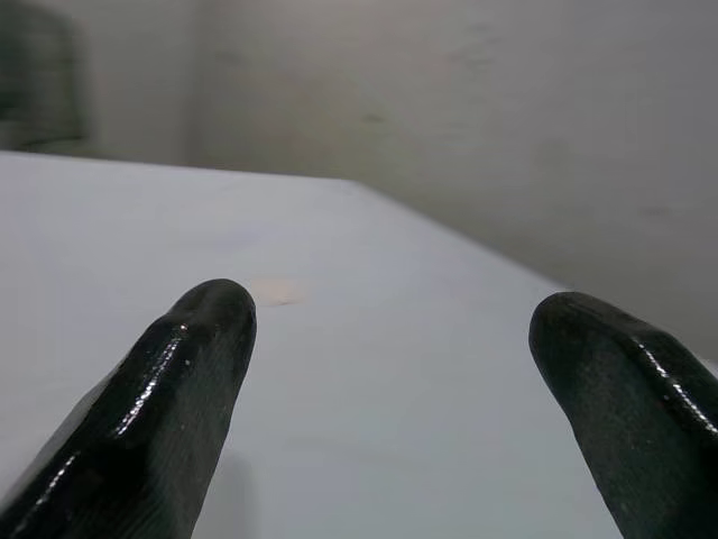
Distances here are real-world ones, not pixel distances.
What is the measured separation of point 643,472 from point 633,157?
872 mm

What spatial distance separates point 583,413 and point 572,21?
0.894 meters

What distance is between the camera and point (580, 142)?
0.797 metres

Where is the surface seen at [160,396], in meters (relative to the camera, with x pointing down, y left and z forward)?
(0.017, 0.027, 0.061)

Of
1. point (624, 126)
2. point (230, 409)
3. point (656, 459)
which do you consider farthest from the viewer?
point (624, 126)

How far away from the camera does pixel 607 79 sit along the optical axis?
30.83 inches

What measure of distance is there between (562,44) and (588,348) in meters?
0.871

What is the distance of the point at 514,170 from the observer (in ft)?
2.773

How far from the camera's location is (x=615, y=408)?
0.073m

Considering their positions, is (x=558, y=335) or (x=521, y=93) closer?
(x=558, y=335)

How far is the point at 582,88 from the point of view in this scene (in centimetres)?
78.8

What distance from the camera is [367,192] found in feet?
2.710

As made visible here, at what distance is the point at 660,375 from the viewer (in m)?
0.065

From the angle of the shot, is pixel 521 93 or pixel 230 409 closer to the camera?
pixel 230 409

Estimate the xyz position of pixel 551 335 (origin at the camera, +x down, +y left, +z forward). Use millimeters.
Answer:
(14, -39, 93)

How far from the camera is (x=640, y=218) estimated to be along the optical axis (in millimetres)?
798

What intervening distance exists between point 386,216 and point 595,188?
37.7 cm

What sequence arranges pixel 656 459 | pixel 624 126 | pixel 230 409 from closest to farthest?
pixel 656 459, pixel 230 409, pixel 624 126

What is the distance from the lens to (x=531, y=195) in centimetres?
83.5

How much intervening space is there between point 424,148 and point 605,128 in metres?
0.344

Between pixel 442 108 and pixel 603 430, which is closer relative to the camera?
pixel 603 430

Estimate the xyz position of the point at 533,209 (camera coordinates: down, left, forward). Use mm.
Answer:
(-106, -316, 838)

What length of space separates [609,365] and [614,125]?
0.859 meters
